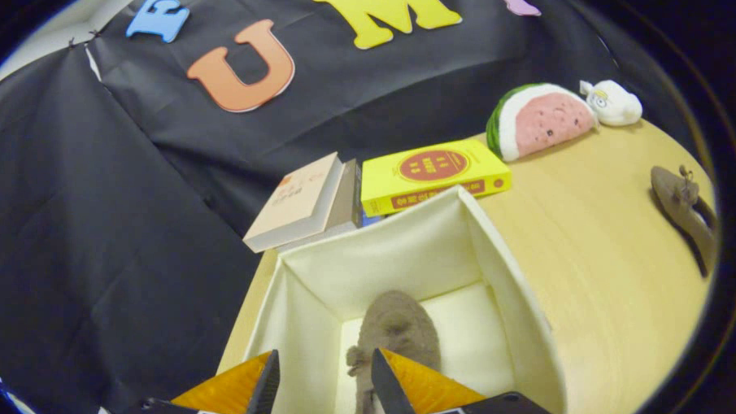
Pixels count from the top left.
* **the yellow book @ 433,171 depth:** 46 cm.
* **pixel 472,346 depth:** 22 cm.
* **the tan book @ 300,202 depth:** 46 cm.
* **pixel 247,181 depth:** 83 cm.
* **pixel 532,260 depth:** 30 cm.
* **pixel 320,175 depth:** 52 cm.
